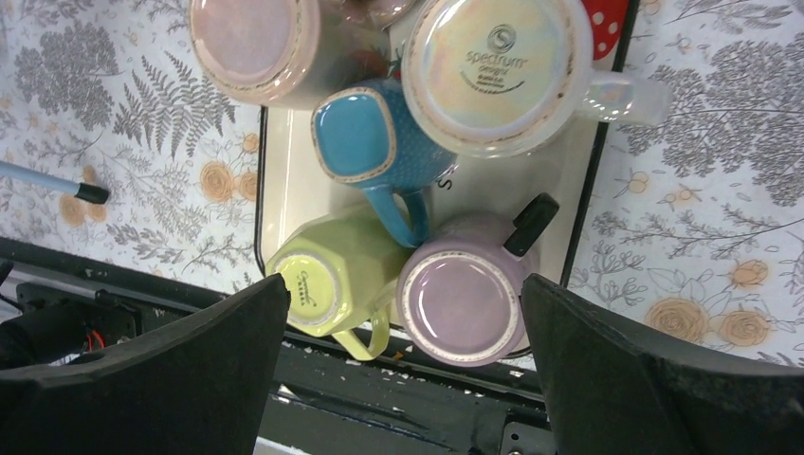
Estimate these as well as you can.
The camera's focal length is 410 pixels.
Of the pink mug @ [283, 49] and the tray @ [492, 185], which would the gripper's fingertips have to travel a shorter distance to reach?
the pink mug
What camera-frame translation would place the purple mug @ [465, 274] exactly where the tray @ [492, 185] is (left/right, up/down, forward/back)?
3.1 cm to the right, 6.0 cm up, 6.9 cm forward
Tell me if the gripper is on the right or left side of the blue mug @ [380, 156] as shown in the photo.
right
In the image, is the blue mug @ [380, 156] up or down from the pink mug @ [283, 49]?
down
